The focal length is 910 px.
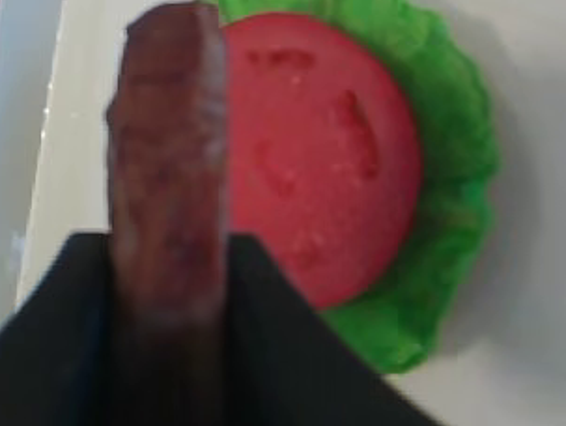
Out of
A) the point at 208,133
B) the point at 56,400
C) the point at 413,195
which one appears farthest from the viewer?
the point at 413,195

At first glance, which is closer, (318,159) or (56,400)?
(56,400)

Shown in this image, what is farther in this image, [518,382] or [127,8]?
[127,8]

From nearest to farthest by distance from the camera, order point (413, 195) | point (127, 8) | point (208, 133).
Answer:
point (208, 133) < point (413, 195) < point (127, 8)

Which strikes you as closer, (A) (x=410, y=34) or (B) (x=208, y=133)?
(B) (x=208, y=133)

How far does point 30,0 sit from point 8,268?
104mm

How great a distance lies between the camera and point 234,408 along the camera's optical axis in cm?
10.1

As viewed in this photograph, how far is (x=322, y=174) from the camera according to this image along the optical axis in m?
0.243

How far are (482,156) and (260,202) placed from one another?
61 millimetres

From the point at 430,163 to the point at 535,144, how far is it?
0.101 ft

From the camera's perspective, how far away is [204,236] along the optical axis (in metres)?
0.098

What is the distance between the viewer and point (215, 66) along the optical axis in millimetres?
104

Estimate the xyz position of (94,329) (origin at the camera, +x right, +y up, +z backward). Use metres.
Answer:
(-0.019, -0.012, -0.094)

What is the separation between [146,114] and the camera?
99mm

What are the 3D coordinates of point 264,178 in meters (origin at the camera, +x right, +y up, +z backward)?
(-0.005, 0.009, -0.254)

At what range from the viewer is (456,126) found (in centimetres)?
23.5

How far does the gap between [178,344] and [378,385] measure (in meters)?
0.023

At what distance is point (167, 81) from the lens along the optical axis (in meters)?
0.100

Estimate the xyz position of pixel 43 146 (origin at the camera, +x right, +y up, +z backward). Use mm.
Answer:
(-92, 25, -344)

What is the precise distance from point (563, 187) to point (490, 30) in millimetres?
45

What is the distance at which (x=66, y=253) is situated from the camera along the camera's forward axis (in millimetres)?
109

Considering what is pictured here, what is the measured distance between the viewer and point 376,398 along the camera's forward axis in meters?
0.083
